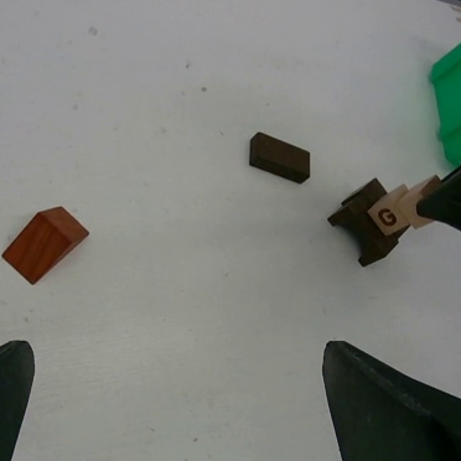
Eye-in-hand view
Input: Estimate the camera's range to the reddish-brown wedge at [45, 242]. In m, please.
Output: The reddish-brown wedge at [45, 242] sits about 0.331 metres away.
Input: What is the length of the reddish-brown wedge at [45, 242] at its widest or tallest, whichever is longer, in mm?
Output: Looks like 55 millimetres.
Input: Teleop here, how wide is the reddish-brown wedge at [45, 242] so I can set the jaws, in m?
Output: 0.033 metres, roughly.
